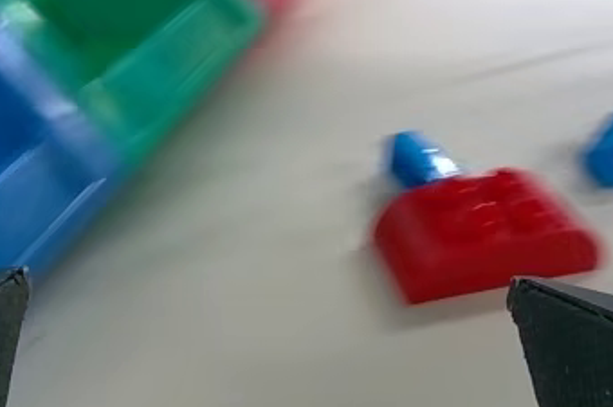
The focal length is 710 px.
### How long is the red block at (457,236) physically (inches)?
Probably 2.3 inches.

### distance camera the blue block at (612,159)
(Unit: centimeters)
Around 24.9 centimeters.

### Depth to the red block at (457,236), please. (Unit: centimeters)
Close to 21.1 centimeters.

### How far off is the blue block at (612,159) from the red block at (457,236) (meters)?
It's about 0.083 meters.

